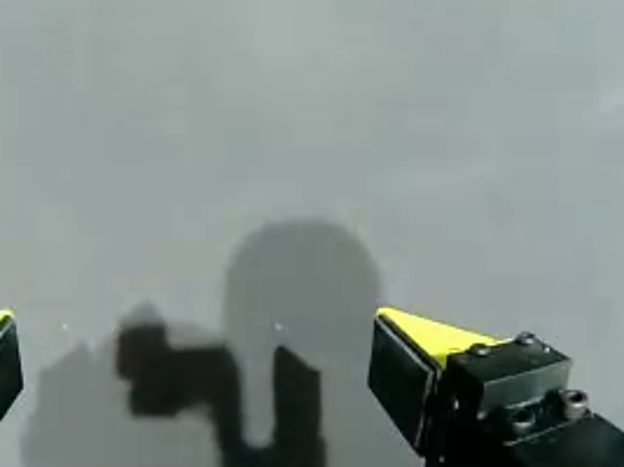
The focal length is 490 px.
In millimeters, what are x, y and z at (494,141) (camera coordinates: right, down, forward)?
(106, -48, 268)

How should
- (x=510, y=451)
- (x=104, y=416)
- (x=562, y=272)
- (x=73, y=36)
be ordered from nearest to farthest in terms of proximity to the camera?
(x=510, y=451)
(x=104, y=416)
(x=73, y=36)
(x=562, y=272)

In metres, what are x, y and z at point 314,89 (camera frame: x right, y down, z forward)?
(0.002, -0.075, 0.255)

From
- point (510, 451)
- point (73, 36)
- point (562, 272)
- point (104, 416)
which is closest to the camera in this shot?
point (510, 451)

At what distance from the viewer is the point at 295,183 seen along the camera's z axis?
24.2 centimetres

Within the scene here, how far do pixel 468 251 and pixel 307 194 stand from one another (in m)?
0.090

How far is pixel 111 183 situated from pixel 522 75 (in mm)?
250

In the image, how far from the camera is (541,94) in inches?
11.10

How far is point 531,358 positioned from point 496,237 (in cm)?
18.7

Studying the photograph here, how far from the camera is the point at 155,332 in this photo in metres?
0.216

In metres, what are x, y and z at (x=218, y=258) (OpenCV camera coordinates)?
(-0.043, 0.012, 0.228)

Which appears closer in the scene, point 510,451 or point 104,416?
point 510,451

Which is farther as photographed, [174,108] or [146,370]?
[174,108]

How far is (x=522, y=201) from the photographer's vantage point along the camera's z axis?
26.3 cm

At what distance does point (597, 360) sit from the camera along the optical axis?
9.93 inches

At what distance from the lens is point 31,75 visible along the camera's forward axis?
22.9 centimetres

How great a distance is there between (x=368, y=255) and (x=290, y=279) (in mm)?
39

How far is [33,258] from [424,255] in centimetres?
19.1

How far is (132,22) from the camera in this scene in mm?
246

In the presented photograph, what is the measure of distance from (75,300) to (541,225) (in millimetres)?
247

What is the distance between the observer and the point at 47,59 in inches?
9.16

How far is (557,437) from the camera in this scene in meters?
0.066

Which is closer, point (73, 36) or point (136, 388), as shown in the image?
point (136, 388)
